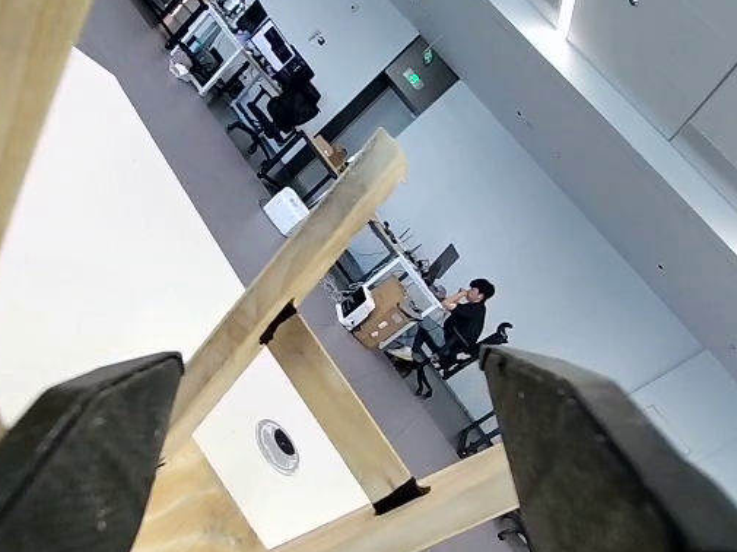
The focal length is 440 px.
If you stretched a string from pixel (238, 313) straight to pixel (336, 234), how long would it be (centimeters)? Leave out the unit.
6.0
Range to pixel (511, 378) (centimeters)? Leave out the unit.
8.7
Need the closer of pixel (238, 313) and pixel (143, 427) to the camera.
pixel (143, 427)
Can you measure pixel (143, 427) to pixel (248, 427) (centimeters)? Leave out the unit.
32.0
